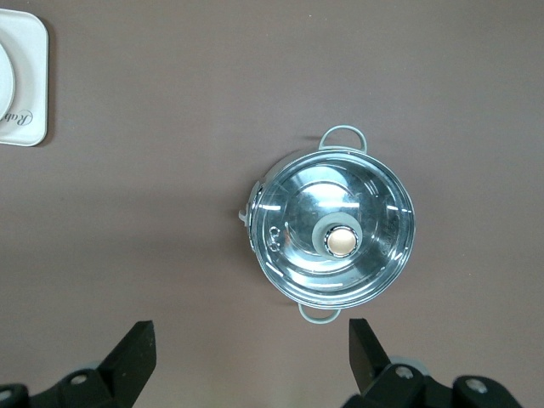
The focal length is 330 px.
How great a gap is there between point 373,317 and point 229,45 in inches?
22.76

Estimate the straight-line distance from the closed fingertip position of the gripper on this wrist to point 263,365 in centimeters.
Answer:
56.3

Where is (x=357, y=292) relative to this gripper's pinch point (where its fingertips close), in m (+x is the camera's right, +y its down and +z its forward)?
(0.142, 0.078, 0.354)

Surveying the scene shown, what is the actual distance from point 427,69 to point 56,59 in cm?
65.2

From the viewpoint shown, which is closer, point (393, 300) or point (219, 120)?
point (219, 120)

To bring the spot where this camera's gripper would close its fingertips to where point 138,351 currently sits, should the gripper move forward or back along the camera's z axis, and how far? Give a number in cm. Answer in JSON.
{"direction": "back", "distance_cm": 3.2}

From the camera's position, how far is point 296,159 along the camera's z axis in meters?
0.485

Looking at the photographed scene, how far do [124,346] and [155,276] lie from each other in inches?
21.16

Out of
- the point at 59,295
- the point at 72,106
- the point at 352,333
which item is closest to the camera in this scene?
the point at 352,333

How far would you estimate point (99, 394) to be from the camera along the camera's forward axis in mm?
96

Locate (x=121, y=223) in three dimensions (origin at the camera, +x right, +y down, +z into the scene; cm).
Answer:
(-28.5, 3.5, 61.0)

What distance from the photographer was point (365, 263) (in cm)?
55.9

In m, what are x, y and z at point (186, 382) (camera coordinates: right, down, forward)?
(-0.177, 0.358, 0.662)

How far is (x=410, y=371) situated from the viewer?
0.336 ft

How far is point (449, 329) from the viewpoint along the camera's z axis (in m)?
0.660

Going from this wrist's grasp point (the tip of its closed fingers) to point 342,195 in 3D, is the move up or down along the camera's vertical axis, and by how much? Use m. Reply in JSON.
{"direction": "up", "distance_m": 0.078}

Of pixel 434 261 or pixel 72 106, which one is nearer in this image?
pixel 72 106

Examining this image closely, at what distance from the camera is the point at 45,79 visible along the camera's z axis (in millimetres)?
565

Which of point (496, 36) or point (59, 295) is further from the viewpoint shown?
point (59, 295)

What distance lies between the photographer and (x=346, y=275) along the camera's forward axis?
0.557 m

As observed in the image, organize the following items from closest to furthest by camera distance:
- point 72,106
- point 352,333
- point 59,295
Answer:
point 352,333
point 72,106
point 59,295

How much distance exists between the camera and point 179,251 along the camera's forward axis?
2.037 feet

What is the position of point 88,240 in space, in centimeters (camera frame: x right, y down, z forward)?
(-34.8, 6.5, 61.3)

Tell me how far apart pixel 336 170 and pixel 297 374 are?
420 mm

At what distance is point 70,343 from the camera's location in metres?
0.642

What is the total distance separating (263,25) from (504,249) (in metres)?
0.621

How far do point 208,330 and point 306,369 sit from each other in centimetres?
21.4
